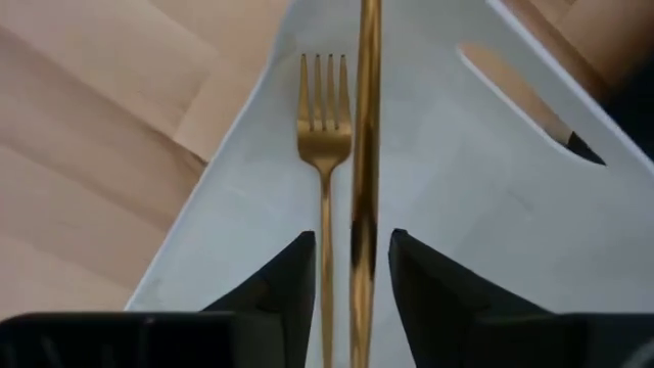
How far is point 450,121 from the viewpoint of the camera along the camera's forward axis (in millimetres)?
154

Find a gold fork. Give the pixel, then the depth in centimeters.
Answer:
[322,143], 14.2 centimeters

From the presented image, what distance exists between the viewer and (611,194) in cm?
17.3

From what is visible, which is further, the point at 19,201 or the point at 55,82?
the point at 19,201

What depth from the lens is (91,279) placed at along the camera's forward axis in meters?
0.179

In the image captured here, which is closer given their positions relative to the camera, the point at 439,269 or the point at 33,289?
the point at 439,269

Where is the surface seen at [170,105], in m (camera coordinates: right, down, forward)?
(-0.069, -0.036, 0.146)

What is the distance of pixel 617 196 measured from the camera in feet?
0.569

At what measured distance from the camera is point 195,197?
0.163 meters

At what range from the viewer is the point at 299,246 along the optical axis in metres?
0.090

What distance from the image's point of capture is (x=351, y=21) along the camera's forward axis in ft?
0.443

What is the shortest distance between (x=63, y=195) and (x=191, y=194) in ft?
0.202

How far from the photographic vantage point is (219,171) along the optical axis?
0.520 feet

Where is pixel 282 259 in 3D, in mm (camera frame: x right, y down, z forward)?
(-11, 18, 82)

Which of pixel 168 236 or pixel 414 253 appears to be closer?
pixel 414 253

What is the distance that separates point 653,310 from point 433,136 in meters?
0.190

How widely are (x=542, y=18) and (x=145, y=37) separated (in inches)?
6.56

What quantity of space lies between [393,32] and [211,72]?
79 mm
